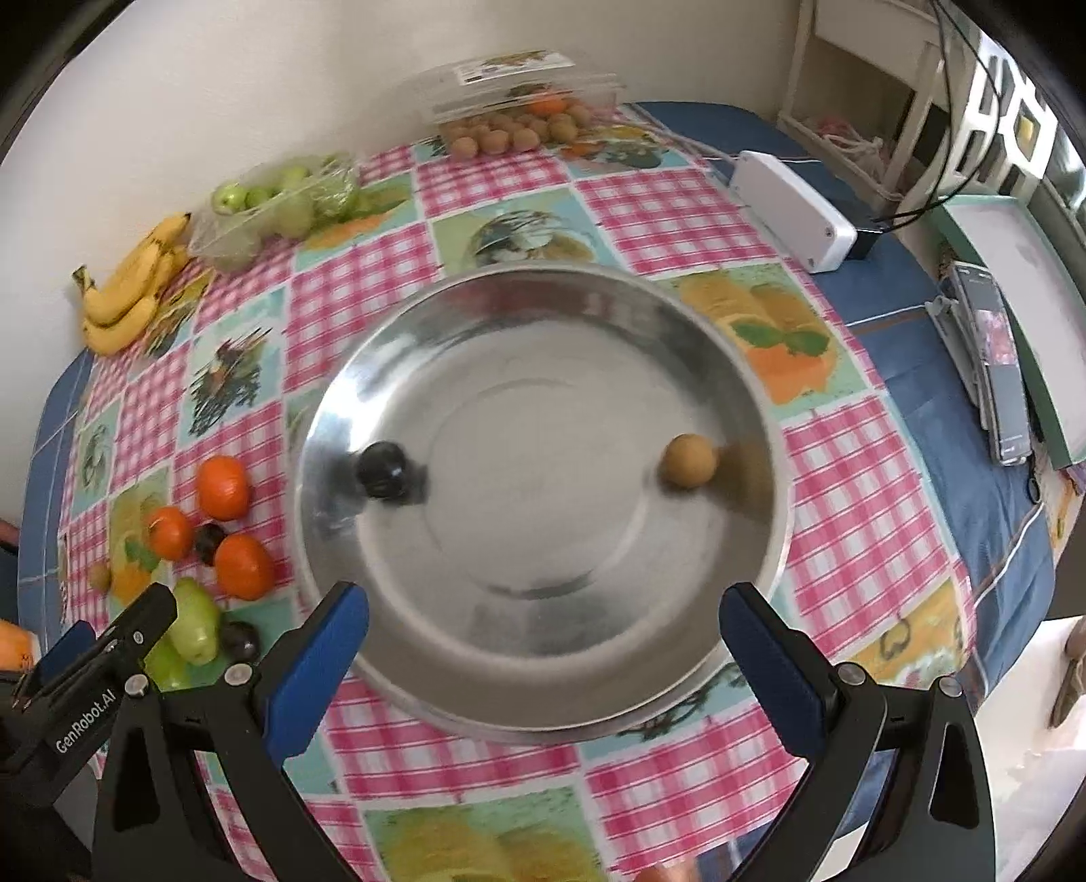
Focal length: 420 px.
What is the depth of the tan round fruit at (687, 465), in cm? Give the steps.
True span ≈ 2.5 cm
Edge pixels: (681, 487), (698, 435)
Apparent span = sqrt((698 - 681)^2 + (487 - 435)^2) = 55 px
Depth = focal length * true span / apparent span = 420 * 2.5 / 55 = 19.1 cm
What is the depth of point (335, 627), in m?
0.085
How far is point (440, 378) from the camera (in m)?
0.224
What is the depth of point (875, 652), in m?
0.149
